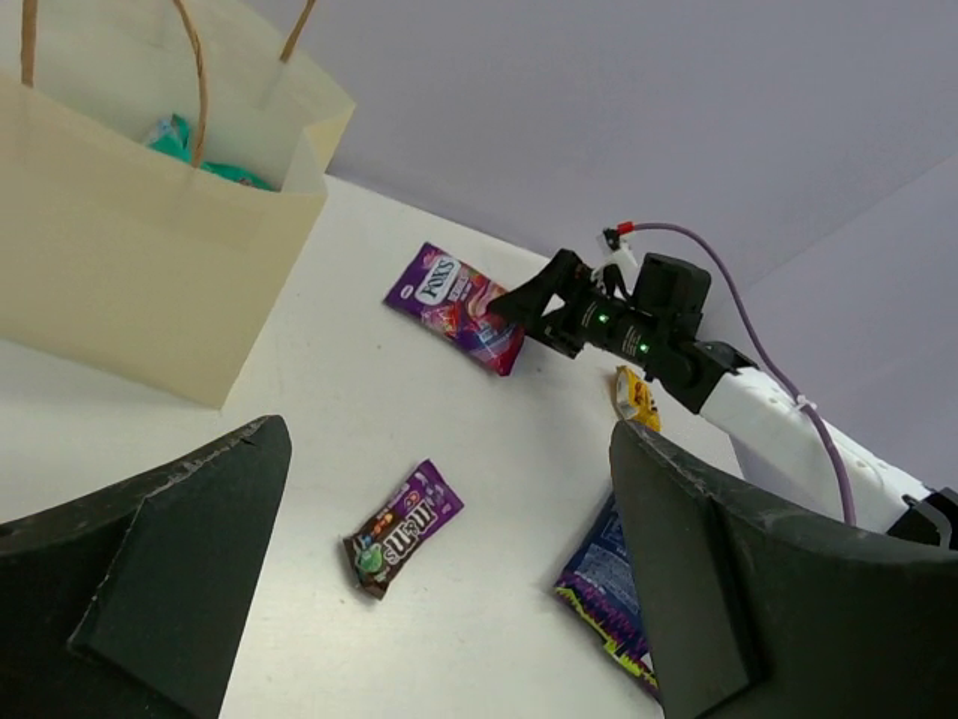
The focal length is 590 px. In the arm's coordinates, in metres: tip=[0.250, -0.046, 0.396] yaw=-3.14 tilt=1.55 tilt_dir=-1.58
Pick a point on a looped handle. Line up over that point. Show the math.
Looped handle: at (27, 29)
Where the gripper would land: (164, 672)
Error right in the image: about -0.183 m
Error up in the image: about 0.225 m
Image right, in the arm's axes = (cos(yaw), sin(yaw)) = (cos(-3.14), sin(-3.14)) = (-1.000, -0.002)
Image up, in the arm's axes = (-sin(yaw), cos(yaw)) = (0.002, -1.000)
Move = error right * image right + error up * image up = -0.183 * (-1.000, -0.002) + 0.225 * (0.002, -1.000) = (0.183, -0.225) m
Goal = tip + move = (0.250, -0.046) + (0.183, -0.225) = (0.433, -0.271) m
Distance to move = sqrt(0.183^2 + (-0.225)^2) = 0.290 m
Already lined up (within 0.02 m)? 0.290 >= 0.02, so no
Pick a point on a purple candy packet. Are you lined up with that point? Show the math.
Purple candy packet: at (424, 502)
Where the gripper would land: (164, 672)
Error right in the image: about 0.183 m
Error up in the image: about 0.168 m
Image right, in the arm's axes = (cos(yaw), sin(yaw)) = (cos(-3.14), sin(-3.14)) = (-1.000, -0.002)
Image up, in the arm's axes = (-sin(yaw), cos(yaw)) = (0.002, -1.000)
Move = error right * image right + error up * image up = 0.183 * (-1.000, -0.002) + 0.168 * (0.002, -1.000) = (-0.183, -0.168) m
Goal = tip + move = (0.250, -0.046) + (-0.183, -0.168) = (0.067, -0.214) m
Distance to move = sqrt((-0.183)^2 + (-0.168)^2) = 0.248 m
Lined up (within 0.02 m)? 0.248 >= 0.02, so no
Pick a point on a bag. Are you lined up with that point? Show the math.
Bag: at (144, 262)
Where the gripper would land: (164, 672)
Error right in the image: about -0.104 m
Error up in the image: about 0.193 m
Image right, in the arm's axes = (cos(yaw), sin(yaw)) = (cos(-3.14), sin(-3.14)) = (-1.000, -0.002)
Image up, in the arm's axes = (-sin(yaw), cos(yaw)) = (0.002, -1.000)
Move = error right * image right + error up * image up = -0.104 * (-1.000, -0.002) + 0.193 * (0.002, -1.000) = (0.104, -0.193) m
Goal = tip + move = (0.250, -0.046) + (0.104, -0.193) = (0.354, -0.239) m
Distance to move = sqrt(0.104^2 + (-0.193)^2) = 0.219 m
Lined up (within 0.02 m)? 0.219 >= 0.02, so no
